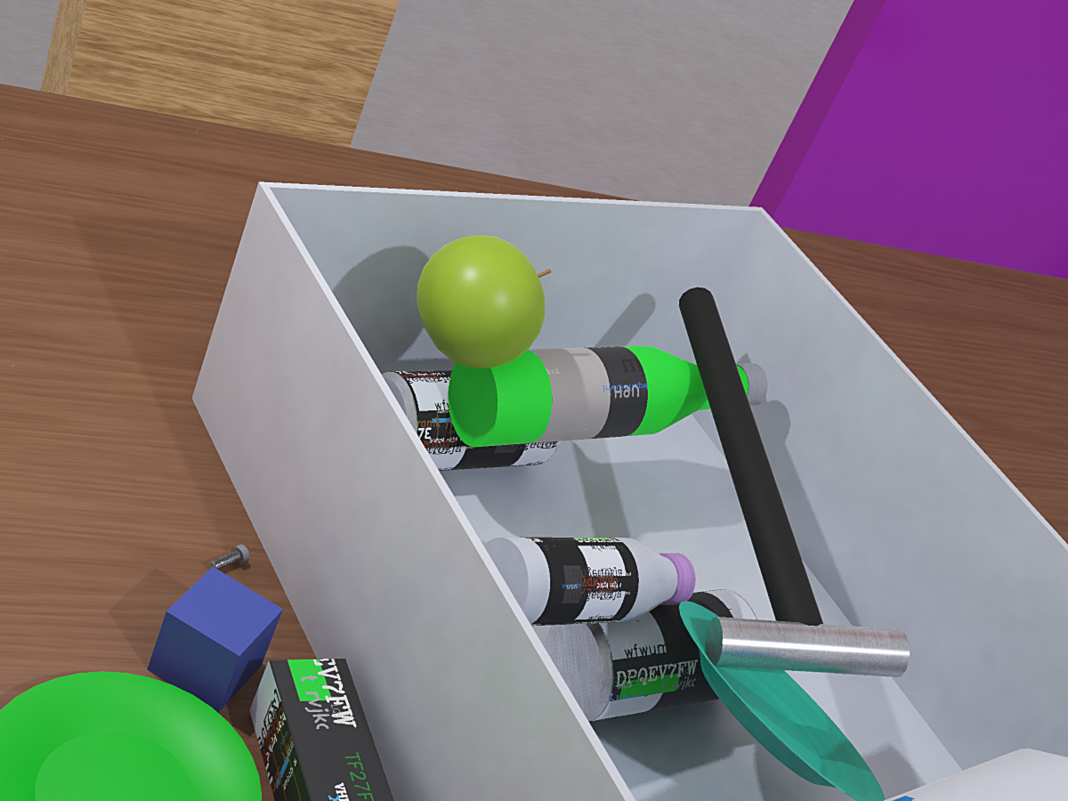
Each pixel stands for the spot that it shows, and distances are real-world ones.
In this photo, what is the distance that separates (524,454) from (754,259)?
24.3cm

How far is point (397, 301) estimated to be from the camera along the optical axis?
1096 millimetres

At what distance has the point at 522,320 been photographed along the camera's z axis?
970 millimetres

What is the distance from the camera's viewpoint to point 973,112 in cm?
194.4

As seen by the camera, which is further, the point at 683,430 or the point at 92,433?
the point at 683,430

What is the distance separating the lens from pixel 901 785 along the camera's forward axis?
3.367 feet

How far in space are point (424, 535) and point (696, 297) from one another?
379 millimetres

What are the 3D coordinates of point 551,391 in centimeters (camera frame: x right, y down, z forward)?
(1.1, -0.6, 103.1)

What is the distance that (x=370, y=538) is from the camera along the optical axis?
0.880m

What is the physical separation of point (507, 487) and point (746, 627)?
10.48 inches

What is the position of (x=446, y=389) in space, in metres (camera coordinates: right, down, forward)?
(-0.057, -0.007, 1.065)

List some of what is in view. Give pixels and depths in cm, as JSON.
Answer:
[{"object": "cube", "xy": [214, 638], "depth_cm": 85.8}, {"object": "plate", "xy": [784, 719], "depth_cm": 94.2}]

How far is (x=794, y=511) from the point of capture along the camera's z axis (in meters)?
1.181

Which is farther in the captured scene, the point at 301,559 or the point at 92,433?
the point at 92,433

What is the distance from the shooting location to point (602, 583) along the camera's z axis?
899 millimetres

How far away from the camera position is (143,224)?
3.978 ft

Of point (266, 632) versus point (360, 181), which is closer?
point (266, 632)

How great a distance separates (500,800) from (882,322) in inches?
33.50
